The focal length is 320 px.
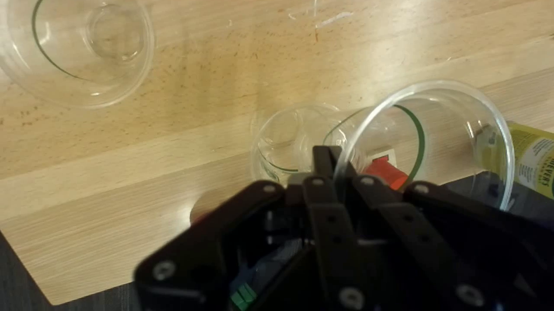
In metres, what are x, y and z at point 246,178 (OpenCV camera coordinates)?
(-0.038, 0.028, 0.391)

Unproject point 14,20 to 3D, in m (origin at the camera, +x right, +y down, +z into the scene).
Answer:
(-0.250, -0.130, 0.302)

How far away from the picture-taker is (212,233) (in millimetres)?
95

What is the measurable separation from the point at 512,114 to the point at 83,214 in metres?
0.561

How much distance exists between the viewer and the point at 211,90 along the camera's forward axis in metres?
0.352

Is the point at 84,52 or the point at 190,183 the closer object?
the point at 84,52

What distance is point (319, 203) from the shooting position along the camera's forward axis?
10.8 cm

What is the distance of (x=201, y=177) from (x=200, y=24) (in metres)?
0.171

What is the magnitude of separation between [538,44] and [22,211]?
2.135 ft

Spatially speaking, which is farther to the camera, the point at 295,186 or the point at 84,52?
the point at 84,52

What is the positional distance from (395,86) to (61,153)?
0.391 metres

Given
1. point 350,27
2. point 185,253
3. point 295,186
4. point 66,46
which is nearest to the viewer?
point 185,253

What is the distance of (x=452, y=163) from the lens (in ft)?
1.429

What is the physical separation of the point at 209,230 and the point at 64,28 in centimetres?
32.0

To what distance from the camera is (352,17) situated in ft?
1.162

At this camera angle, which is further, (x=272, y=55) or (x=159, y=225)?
(x=159, y=225)

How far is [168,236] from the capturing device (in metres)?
0.398

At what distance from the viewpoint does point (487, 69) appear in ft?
1.317

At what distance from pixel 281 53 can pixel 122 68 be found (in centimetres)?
16.8

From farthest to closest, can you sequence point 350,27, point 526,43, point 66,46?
point 526,43, point 350,27, point 66,46

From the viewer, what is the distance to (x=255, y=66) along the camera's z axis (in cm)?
35.2

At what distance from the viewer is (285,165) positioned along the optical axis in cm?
39.5

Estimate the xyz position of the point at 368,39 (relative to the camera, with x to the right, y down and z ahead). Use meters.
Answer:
(0.105, -0.134, 0.365)
